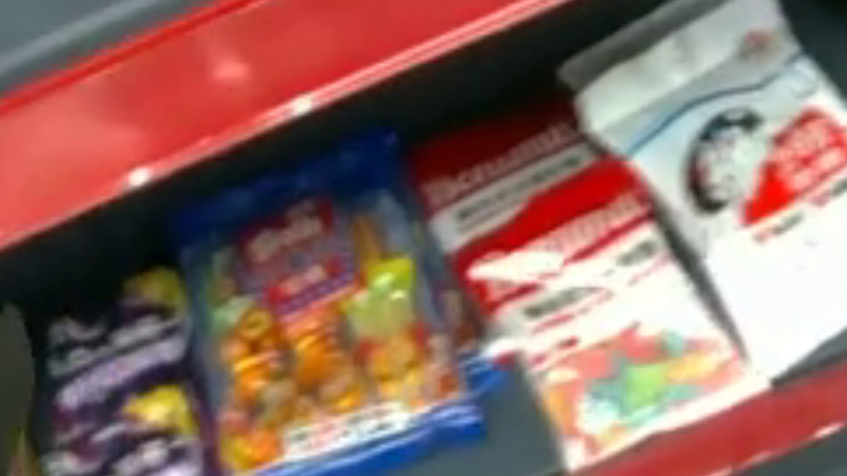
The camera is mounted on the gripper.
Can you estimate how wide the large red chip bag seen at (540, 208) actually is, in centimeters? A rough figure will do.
Approx. 11 centimeters

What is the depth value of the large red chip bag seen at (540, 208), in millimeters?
Approx. 719 millimeters

